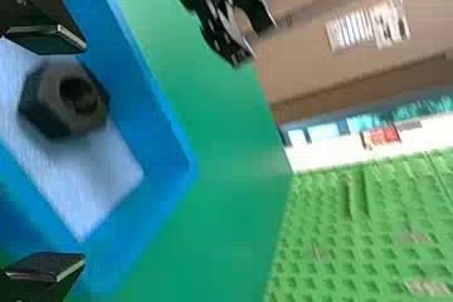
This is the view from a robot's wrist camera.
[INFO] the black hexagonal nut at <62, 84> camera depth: 0.345 meters
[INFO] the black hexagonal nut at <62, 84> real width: 0.113 meters
